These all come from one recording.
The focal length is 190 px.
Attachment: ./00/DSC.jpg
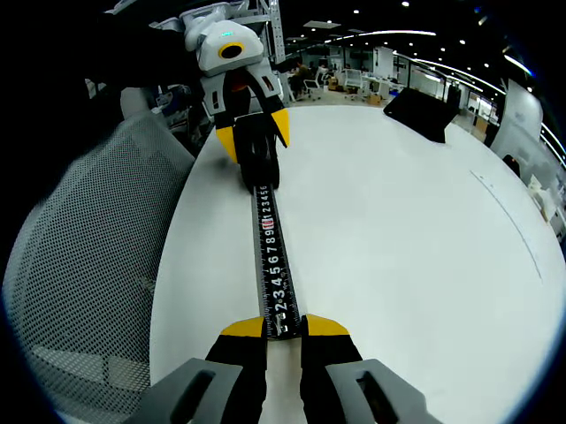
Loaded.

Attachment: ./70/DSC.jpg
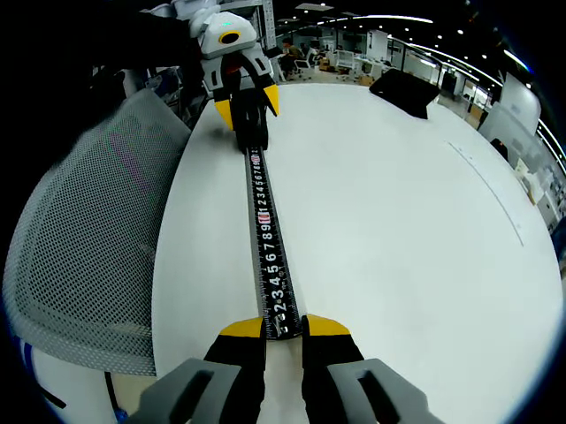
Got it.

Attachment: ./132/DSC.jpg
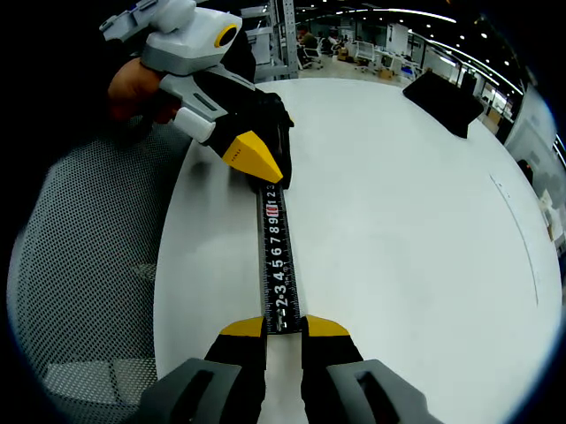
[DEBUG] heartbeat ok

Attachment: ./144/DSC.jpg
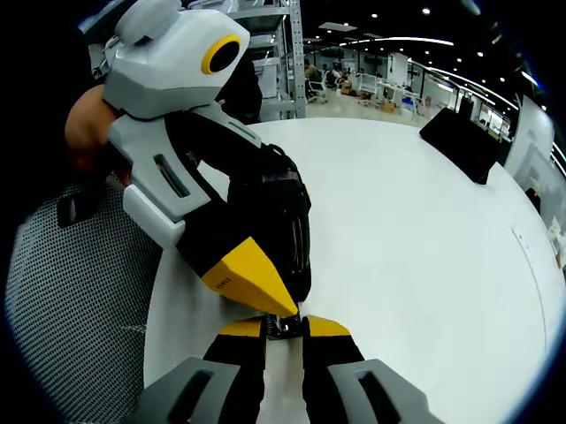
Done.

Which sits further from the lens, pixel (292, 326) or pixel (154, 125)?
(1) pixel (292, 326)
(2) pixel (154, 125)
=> 1
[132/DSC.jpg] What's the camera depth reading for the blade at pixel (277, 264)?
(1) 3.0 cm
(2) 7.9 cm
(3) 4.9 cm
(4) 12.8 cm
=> 4
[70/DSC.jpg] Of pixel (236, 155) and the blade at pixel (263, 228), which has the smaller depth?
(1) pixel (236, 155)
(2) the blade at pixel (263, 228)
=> 2
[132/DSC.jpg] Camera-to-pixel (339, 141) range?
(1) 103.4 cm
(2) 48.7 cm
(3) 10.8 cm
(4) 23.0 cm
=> 4
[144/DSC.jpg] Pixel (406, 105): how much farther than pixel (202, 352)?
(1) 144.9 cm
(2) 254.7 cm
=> 2
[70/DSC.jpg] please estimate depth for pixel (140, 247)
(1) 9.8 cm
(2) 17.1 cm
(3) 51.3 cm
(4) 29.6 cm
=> 2
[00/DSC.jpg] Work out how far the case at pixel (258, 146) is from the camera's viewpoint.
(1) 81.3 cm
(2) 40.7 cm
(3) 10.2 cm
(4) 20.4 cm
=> 4
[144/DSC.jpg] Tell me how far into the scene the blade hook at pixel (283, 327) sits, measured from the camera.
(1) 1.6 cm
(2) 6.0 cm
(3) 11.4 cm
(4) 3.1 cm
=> 3
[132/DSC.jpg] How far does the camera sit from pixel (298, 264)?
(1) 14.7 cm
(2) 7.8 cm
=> 1
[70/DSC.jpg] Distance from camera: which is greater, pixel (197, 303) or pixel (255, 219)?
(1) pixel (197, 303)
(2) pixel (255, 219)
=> 2
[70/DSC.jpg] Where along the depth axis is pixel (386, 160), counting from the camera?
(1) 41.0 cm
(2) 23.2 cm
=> 2
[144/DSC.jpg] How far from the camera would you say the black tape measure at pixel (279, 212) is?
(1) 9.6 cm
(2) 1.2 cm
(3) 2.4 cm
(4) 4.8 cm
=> 1
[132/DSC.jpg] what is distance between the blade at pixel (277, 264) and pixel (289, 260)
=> 1.0 cm.
